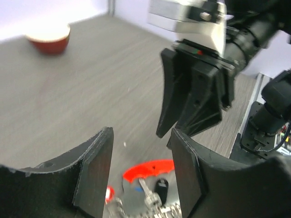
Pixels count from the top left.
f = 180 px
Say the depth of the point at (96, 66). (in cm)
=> 51.8 centimetres
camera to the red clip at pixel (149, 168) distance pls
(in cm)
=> 32.5 centimetres
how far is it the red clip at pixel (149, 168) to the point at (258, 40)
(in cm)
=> 25.4 centimetres
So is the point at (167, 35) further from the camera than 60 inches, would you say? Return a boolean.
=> false
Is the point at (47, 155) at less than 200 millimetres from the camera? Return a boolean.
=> false
